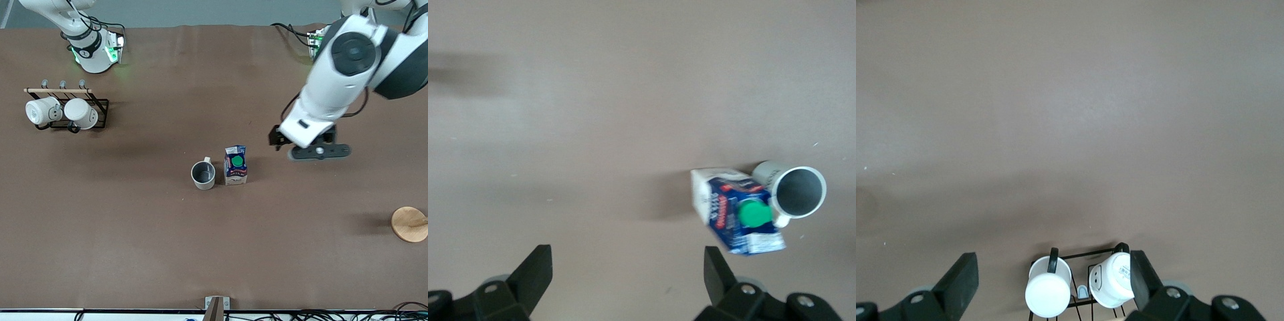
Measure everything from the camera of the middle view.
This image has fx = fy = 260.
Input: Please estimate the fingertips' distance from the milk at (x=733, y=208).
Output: 187 millimeters
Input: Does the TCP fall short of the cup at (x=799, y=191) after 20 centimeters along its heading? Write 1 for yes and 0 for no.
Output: 1
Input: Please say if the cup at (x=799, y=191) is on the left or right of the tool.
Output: right
